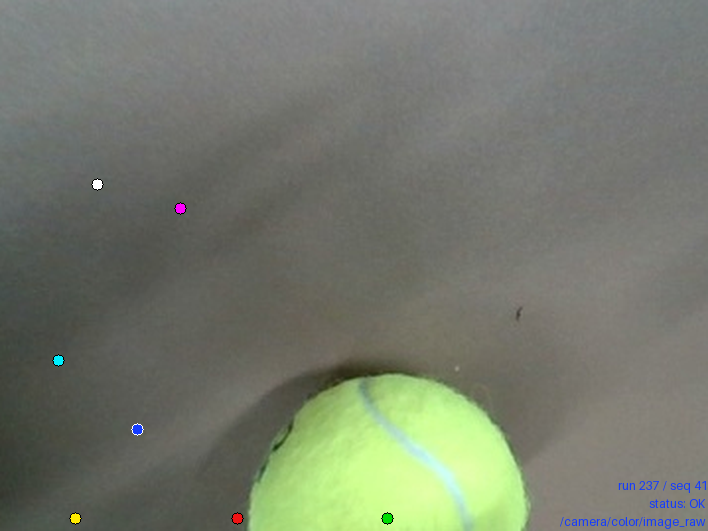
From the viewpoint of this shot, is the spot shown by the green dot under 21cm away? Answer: Yes
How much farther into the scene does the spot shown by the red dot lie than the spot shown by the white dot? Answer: About 4.3cm.
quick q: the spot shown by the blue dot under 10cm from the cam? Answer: No
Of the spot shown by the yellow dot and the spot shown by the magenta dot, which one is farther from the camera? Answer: The spot shown by the yellow dot, by depth.
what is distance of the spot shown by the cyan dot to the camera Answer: Estimated at 19.3cm.
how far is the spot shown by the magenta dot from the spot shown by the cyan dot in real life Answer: They're about 5.0cm apart.
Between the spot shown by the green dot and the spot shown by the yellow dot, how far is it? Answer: Best guess: 10.1cm.
